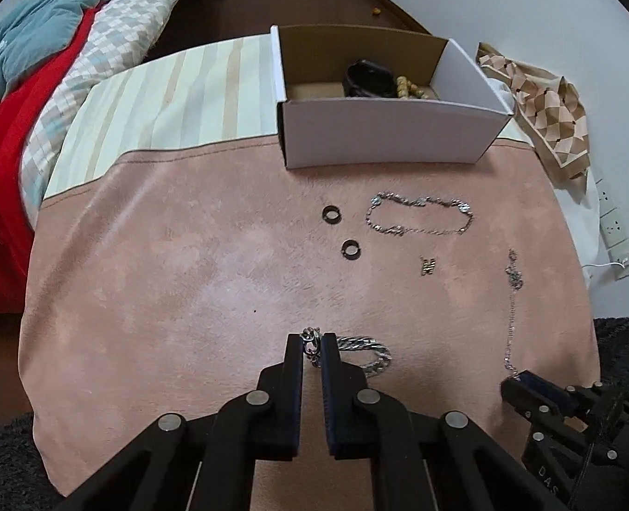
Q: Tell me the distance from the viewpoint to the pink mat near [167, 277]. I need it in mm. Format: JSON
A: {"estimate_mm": 185}
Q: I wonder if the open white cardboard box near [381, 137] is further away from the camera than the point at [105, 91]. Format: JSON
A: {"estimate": false}
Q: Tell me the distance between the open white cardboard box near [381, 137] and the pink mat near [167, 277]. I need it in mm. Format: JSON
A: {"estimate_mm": 185}
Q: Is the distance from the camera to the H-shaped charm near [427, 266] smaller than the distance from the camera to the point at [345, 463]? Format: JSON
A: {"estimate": false}
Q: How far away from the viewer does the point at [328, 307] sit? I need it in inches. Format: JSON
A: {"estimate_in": 7}
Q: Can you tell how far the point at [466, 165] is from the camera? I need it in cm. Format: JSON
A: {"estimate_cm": 23}
